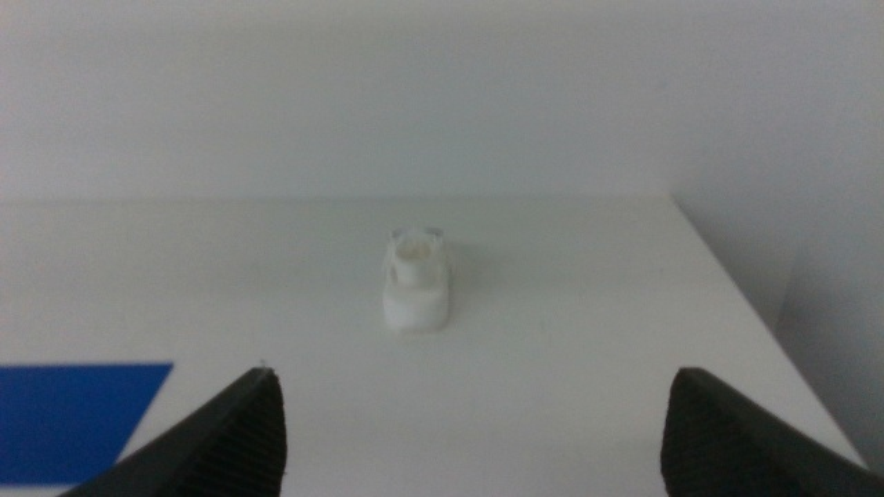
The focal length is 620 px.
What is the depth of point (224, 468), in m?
0.088
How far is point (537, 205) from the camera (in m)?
0.632
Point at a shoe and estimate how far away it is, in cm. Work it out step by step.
Position in the image: (416, 285)
Edges: (384, 280), (450, 280)
Span in the image = 450 − 384 = 66 px
Real span ≈ 4.7 cm
Distance from the camera = focal length × real span / span in the image = 620 × 4.7 / 66 = 44.2 cm
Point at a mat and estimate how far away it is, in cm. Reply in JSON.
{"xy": [69, 416], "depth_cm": 36.8}
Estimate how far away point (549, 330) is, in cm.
43.5
